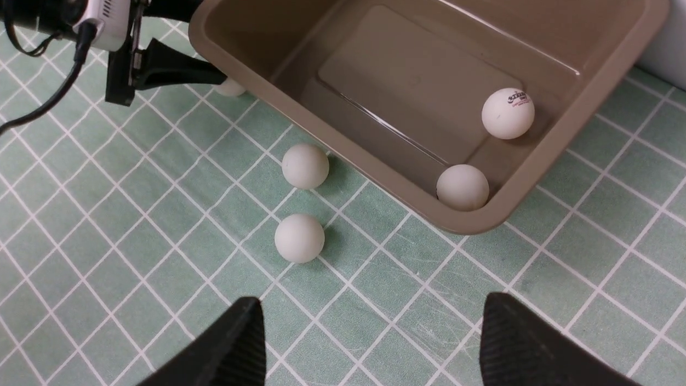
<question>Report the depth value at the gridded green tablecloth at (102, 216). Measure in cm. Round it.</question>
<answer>48</answer>
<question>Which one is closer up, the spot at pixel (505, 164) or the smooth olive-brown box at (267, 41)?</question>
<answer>spot at pixel (505, 164)</answer>
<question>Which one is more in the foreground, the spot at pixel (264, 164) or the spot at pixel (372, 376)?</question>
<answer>spot at pixel (372, 376)</answer>
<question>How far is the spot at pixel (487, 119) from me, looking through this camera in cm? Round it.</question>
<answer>40</answer>
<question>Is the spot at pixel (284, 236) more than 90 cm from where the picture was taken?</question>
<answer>no</answer>
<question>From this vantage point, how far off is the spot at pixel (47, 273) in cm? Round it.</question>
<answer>47</answer>
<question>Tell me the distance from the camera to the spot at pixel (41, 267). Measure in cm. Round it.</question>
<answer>48</answer>
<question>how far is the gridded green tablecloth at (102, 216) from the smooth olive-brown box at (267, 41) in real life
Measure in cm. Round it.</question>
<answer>23</answer>
